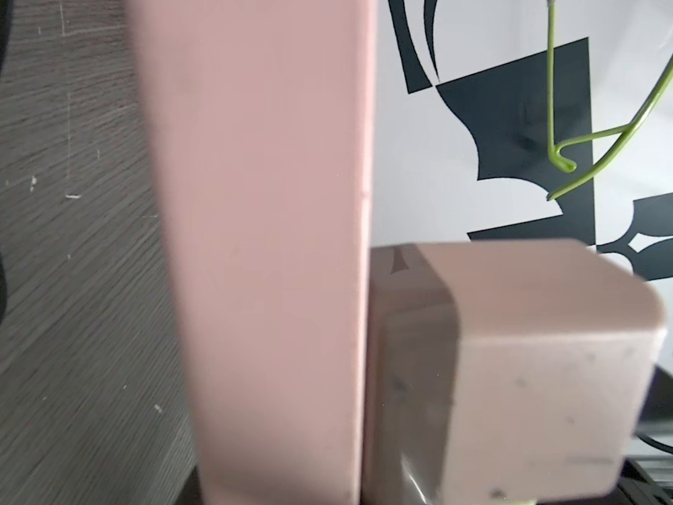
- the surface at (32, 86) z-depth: 147 millimetres
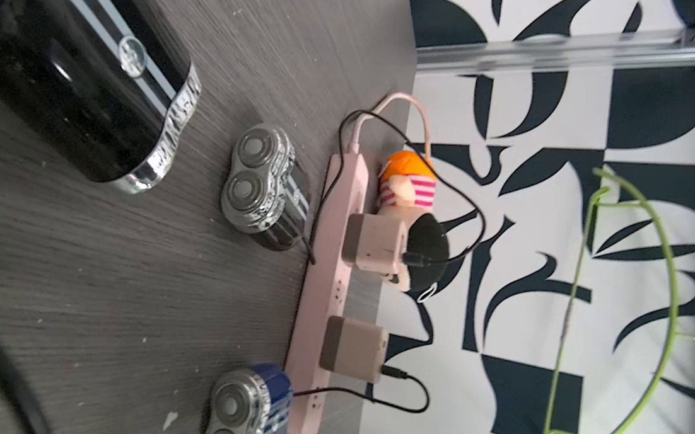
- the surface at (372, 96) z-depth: 523 millimetres
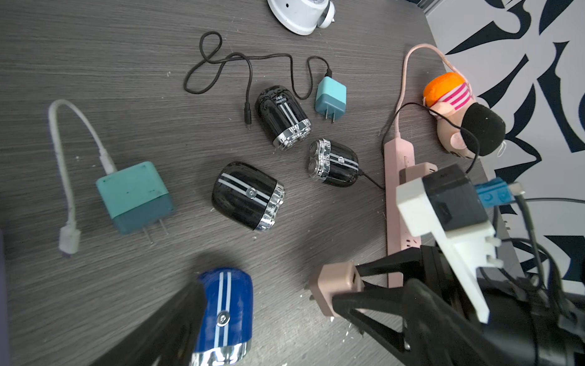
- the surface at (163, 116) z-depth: 221 millimetres
